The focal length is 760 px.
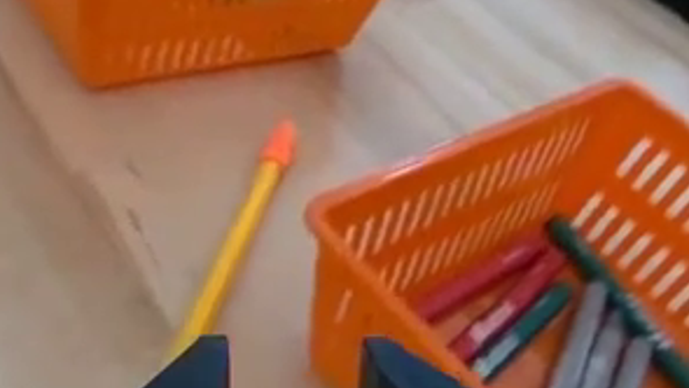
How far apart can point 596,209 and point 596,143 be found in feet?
0.078

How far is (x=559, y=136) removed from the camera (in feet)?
0.868

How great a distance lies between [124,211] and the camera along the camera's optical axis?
0.237m

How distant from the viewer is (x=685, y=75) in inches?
17.07

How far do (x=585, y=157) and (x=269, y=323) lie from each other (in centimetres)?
13.4

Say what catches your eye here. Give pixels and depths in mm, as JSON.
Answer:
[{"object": "pencil", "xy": [234, 244], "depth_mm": 234}]

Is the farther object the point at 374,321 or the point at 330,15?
the point at 330,15

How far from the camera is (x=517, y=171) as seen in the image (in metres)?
0.255

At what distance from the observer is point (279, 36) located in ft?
1.009

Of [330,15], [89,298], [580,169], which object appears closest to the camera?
[89,298]

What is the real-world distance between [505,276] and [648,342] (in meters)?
0.048

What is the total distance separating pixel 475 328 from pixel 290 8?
141 millimetres

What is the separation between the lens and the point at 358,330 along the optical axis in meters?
0.186

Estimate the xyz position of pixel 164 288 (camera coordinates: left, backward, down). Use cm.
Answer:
(5.3, -22.0, 2.8)

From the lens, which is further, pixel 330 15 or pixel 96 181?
pixel 330 15

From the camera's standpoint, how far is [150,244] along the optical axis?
0.231 meters

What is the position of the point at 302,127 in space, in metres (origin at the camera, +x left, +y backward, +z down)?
(0.017, -0.298, -0.025)

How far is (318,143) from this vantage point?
29.4cm
